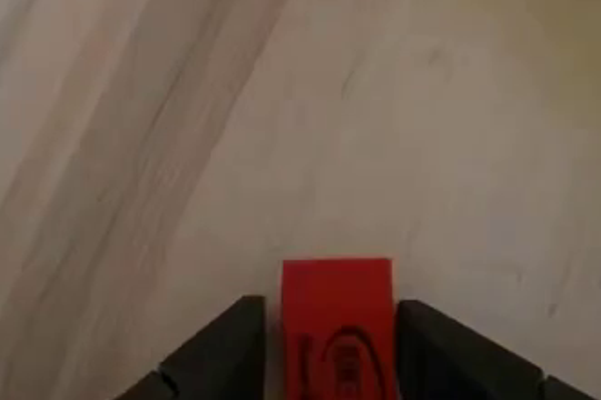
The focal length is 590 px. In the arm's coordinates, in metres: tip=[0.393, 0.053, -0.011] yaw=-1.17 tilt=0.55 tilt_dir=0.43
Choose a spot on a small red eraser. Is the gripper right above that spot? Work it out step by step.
Small red eraser: pixel (338, 311)
Where the gripper would land: (342, 332)
Gap right in the picture ≈ -0.001 m
Gap up in the picture ≈ 0.003 m
Picture right, in the arm's axes = (cos(yaw), sin(yaw)) = (cos(-1.17), sin(-1.17)) = (0.390, -0.921)
Picture up, in the arm's axes = (-sin(yaw), cos(yaw)) = (0.921, 0.390)
Move = gap right × picture right + gap up × picture up = -0.001 × (0.390, -0.921) + 0.003 × (0.921, 0.390) = (0.002, 0.002) m
Goal = tip + move = (0.393, 0.053) + (0.002, 0.002) = (0.395, 0.055) m
Length of the move = √(0.002² + 0.002²) = 0.003 m
Lined up (within 0.02 m)? 0.003 < 0.02, so yes
